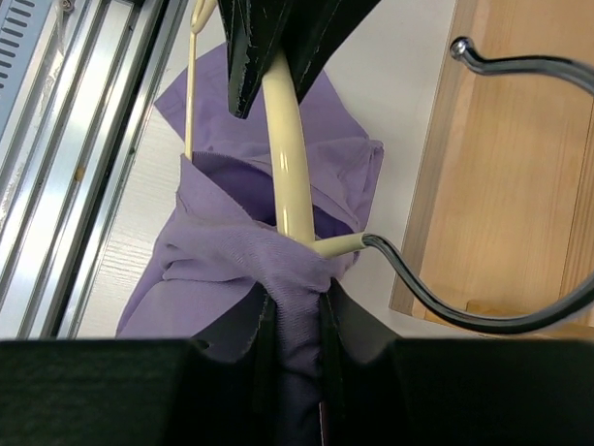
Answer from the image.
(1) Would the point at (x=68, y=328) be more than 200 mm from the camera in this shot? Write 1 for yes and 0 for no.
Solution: 1
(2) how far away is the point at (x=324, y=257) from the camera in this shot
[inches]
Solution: 5 in
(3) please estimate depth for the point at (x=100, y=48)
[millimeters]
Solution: 385 mm
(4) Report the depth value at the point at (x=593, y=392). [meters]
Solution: 0.03 m
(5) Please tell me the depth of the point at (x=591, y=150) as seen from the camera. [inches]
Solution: 19 in
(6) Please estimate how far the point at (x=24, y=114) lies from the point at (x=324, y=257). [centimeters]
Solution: 39 cm
